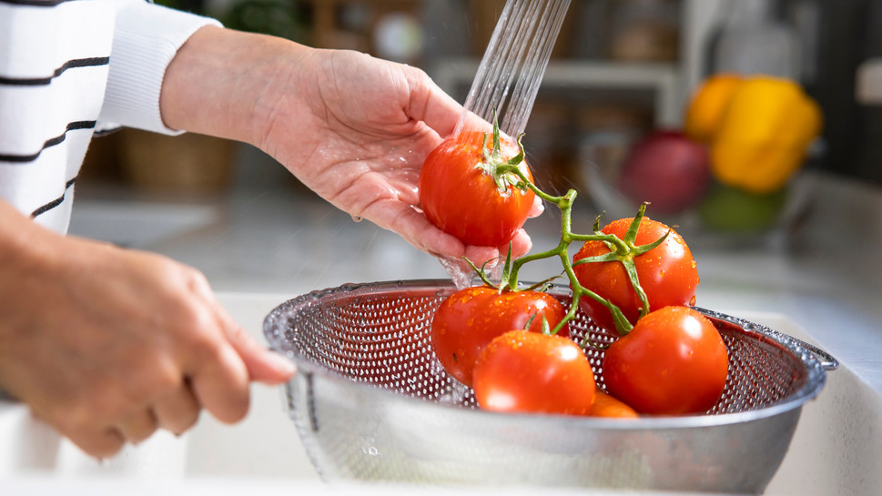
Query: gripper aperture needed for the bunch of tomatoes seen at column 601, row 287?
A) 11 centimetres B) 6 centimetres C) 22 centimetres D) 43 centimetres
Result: A) 11 centimetres
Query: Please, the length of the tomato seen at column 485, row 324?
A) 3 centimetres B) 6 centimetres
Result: B) 6 centimetres
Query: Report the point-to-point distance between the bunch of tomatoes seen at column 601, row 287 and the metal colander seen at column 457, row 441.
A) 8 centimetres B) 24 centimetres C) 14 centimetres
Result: C) 14 centimetres
